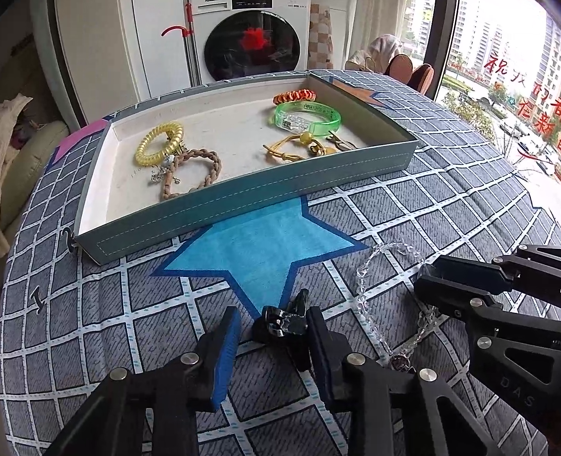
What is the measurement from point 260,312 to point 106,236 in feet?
0.360

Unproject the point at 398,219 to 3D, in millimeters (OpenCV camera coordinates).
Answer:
(92, -8, 173)

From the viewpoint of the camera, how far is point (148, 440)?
0.241ft

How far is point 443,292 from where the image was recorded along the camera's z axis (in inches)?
4.36

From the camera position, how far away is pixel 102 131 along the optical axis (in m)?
0.294

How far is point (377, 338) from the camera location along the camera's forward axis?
0.117 m

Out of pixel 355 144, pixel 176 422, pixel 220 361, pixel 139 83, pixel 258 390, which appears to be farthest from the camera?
pixel 139 83

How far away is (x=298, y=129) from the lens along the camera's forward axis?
0.237 meters

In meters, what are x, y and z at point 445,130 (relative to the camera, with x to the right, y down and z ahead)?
(0.271, -0.168, 0.307)

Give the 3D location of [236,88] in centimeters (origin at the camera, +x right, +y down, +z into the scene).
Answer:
(-5.8, -19.2, 28.6)

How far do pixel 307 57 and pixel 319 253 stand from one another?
1422mm

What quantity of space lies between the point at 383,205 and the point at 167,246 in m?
0.167

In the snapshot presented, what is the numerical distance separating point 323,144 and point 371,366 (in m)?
0.209

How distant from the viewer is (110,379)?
0.053m

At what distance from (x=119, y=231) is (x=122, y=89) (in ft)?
3.138

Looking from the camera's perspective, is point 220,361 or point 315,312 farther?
point 315,312

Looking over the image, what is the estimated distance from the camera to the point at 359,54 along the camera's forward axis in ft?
2.822

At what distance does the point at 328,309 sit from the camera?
5.07 inches

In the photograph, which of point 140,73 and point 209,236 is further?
point 140,73

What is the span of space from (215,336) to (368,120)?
26.2cm

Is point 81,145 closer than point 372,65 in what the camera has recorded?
Yes

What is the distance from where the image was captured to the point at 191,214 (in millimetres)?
149

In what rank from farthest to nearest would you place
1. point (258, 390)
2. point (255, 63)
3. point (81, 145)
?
point (255, 63) > point (81, 145) > point (258, 390)
